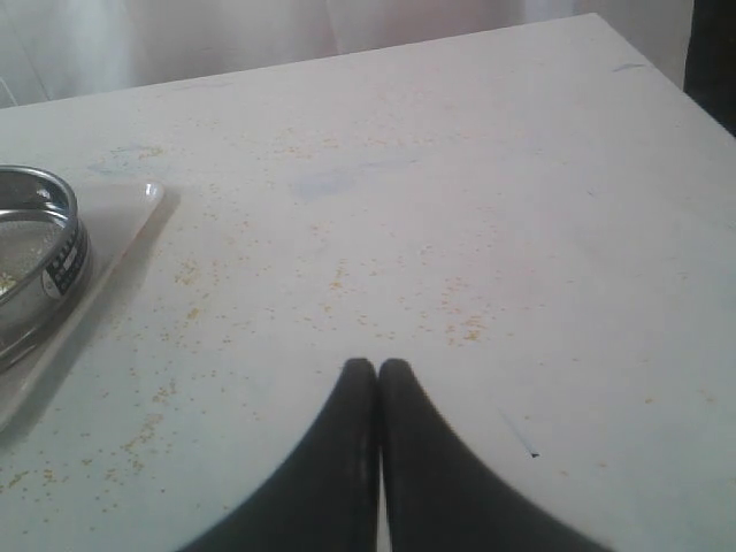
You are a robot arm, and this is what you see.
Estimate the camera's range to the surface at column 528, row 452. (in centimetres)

26.1 cm, roughly.

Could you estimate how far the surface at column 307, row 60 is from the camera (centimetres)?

I'd estimate 74.6 cm.

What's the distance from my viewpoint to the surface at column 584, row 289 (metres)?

About 0.333 m from the camera.

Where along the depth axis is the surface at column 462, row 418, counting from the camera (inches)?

Depth: 11.0 in.

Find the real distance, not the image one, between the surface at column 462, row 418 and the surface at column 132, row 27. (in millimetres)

I get 666 mm.

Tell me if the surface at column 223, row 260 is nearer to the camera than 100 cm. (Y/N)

Y

